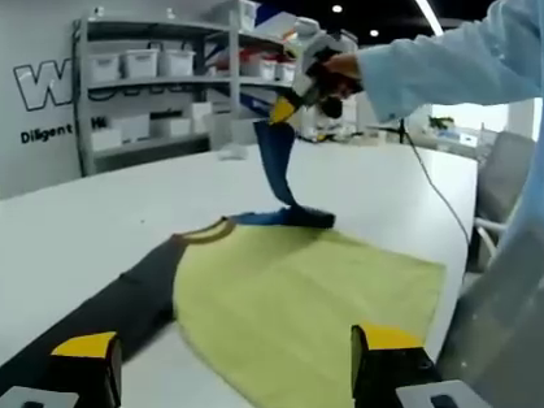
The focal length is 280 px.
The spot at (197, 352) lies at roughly 0.25 metres from the camera.
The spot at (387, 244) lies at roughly 0.49 metres from the camera.
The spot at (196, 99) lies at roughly 2.99 metres from the camera.
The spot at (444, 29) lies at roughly 3.58 metres from the camera.
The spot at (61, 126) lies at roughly 1.93 metres from the camera.
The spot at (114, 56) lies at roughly 1.71 metres from the camera.
